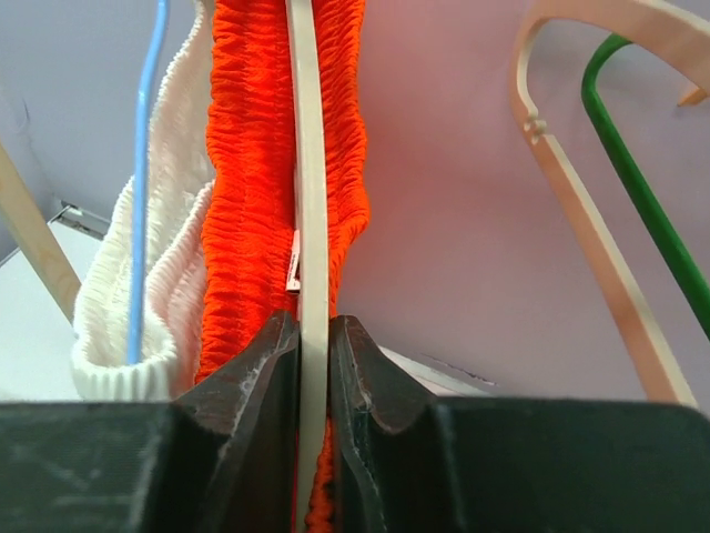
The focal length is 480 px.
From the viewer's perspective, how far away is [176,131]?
198 millimetres

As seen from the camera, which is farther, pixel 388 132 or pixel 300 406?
pixel 388 132

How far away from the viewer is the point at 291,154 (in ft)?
0.543

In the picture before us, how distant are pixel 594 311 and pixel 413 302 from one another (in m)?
0.183

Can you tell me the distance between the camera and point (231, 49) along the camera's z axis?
166 millimetres

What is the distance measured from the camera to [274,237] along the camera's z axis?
0.159m

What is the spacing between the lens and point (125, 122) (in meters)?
0.547

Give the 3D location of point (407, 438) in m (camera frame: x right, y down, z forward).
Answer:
(0.005, 0.015, 0.042)

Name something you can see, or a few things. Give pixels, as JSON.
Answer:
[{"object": "green hanger", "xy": [678, 244]}, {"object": "bare wooden hanger", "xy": [589, 244]}, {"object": "blue hanger", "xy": [143, 167]}, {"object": "beige hanger", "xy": [306, 167]}]

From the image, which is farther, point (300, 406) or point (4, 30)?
point (4, 30)

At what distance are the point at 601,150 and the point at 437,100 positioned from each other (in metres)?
0.118

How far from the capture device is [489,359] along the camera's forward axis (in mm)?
572

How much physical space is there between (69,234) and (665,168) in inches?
29.20

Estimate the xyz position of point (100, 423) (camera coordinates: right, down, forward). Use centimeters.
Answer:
(-1.7, 1.1, 3.1)

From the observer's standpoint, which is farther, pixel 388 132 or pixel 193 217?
pixel 388 132

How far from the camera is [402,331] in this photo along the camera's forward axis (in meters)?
0.603

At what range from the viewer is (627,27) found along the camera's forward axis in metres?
0.184

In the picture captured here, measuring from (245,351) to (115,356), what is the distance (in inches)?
3.14
